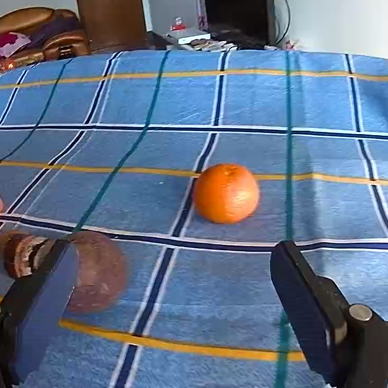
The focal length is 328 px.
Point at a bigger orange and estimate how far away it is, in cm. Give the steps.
Location: (226, 192)
Edge pixels: (192, 193), (260, 193)
Apparent span = 260 - 192 = 68 px
Physical span ≈ 4.8 cm
Distance from the camera = focal length × physical span / apparent span = 328 × 4.8 / 68 = 23.2 cm
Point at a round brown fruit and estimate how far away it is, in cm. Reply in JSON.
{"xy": [100, 274], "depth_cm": 16.2}
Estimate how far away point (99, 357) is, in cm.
15.2
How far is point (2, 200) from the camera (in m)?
0.284
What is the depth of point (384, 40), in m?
0.993
